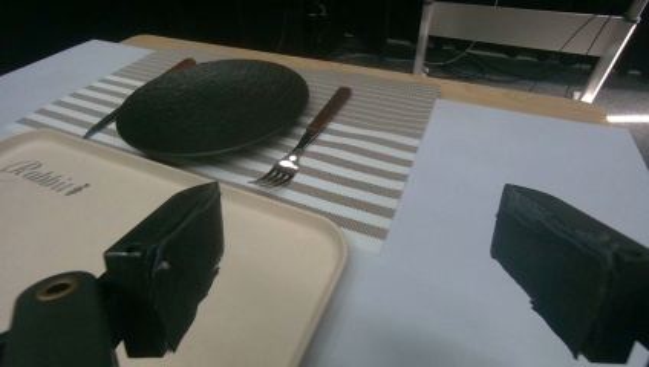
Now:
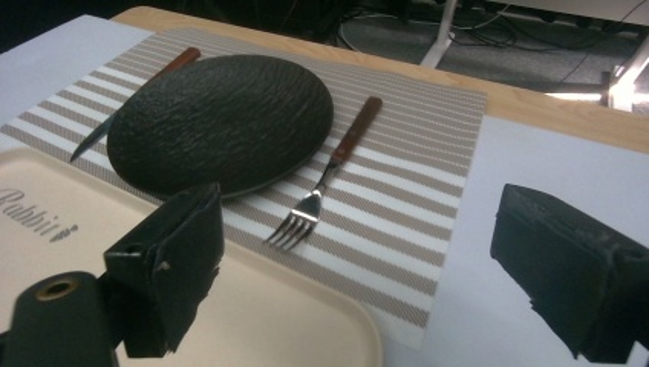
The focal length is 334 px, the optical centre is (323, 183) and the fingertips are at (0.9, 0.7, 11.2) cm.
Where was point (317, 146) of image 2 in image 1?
[294, 117]
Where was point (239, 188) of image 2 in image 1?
[227, 147]
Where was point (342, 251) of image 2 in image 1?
[315, 192]
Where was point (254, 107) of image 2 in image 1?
[243, 97]
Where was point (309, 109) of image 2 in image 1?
[289, 96]
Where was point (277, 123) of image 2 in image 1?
[262, 107]
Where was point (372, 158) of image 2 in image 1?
[342, 130]
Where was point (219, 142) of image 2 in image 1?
[212, 122]
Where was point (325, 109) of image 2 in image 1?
[301, 95]
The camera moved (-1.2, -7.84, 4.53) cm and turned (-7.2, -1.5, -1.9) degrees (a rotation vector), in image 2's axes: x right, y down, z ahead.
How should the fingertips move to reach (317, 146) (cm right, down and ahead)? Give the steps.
In image 1: (294, 117)
Lens distortion: small
Corrected for the turn = (294, 117) rotated by (7.2, 1.5, 1.9) degrees = (305, 71)
Shift in y = 71 - 146 = -75 px
Pixels from centre = 71 - 183 = -112 px
Depth = (focal length × move down - pixels from centre × move ahead) / shift = (334 × (-7.84) - (-112) × 4.53) / (-75) = (-2618.56 - (-507.36)) / (-75) = -2111.2 / (-75) = 28.1 cm
Right of the camera = (x - centre x) × depth / focal length = (317 - 323) × 28.1 / 334 = -0.5 cm
Down from the camera = (y - centre y) × depth / focal length = (146 - 183) × 28.1 / 334 = -3.1 cm
From the fingertips = (right, down, depth) - fingertips = (-0.5, -3.1, 28.1) - (0.9, 0.7, 11.2) = (-1.4, -3.8, 16.9) cm
Between the fingers? no
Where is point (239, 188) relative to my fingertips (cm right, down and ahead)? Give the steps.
In image 1: (227, 147)
Lens distortion: small
Corrected for the turn = (227, 147) rotated by (7.2, 1.5, 1.9) degrees = (236, 101)
Shift in y = 101 - 188 = -87 px
Pixels from centre = 101 - 183 = -82 px
Depth = (focal length × move down - pixels from centre × move ahead) / shift = (334 × (-7.84) - (-82) × 4.53) / (-87) = (-2618.56 - (-371.46)) / (-87) = -2247.1 / (-87) = 25.8 cm
Right of the camera = (x - centre x) × depth / focal length = (239 - 323) × 25.8 / 334 = -6.5 cm
Down from the camera = (y - centre y) × depth / focal length = (188 - 183) × 25.8 / 334 = 0.4 cm
From the fingertips = (right, down, depth) - fingertips = (-6.5, 0.4, 25.8) - (0.9, 0.7, 11.2) = (-7.4, -0.3, 14.6) cm
Between the fingers? no
